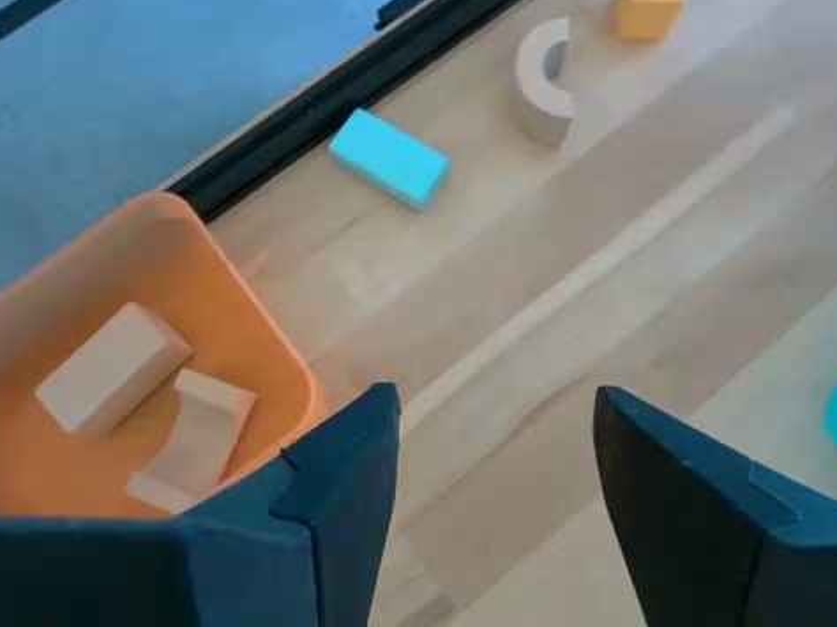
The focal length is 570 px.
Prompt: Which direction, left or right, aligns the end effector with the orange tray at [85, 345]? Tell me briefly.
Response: Relative to my fingers, the orange tray at [85, 345] is on my left.

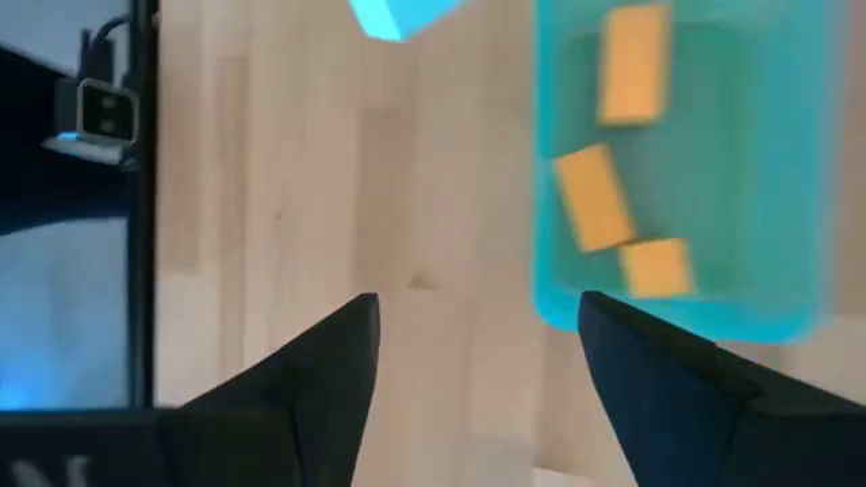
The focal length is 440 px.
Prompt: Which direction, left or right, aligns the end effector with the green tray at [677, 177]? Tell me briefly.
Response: Relative to my fingers, the green tray at [677, 177] is on my right.

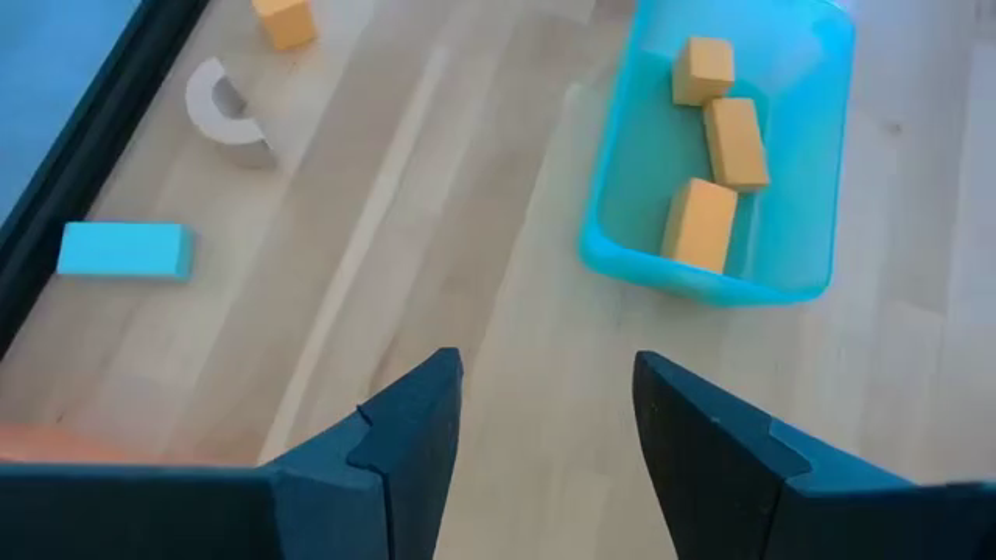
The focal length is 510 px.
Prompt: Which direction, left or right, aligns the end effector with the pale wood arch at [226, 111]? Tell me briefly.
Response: Relative to my fingers, the pale wood arch at [226, 111] is on my left.

